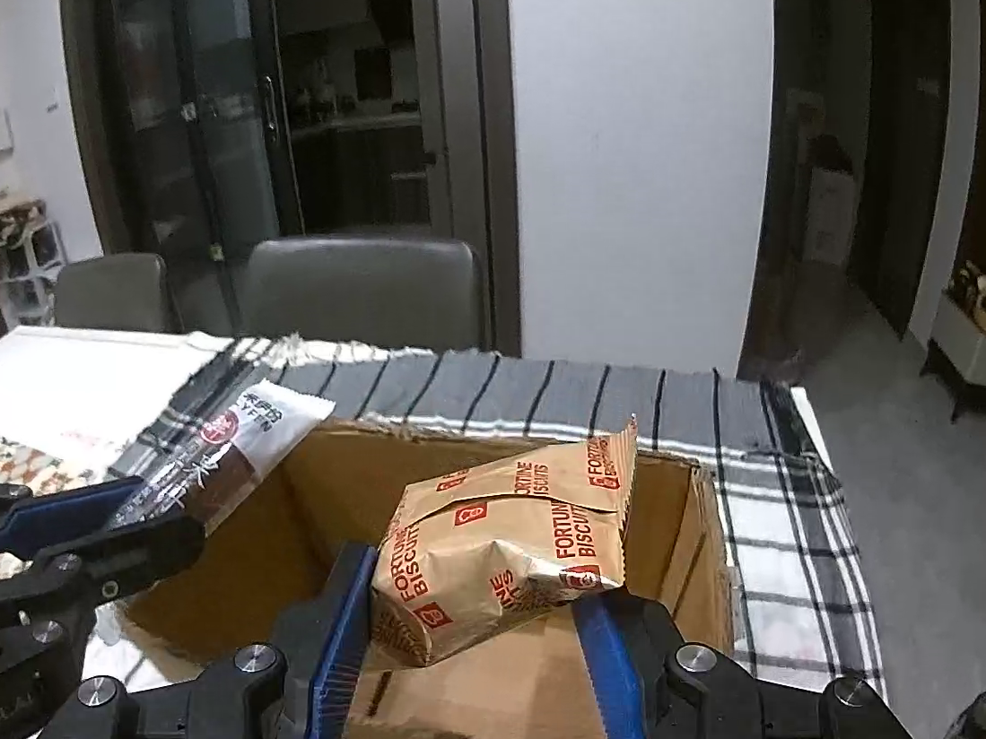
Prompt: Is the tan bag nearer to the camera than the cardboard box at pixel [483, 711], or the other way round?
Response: The tan bag

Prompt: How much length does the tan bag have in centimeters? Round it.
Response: 5 centimeters

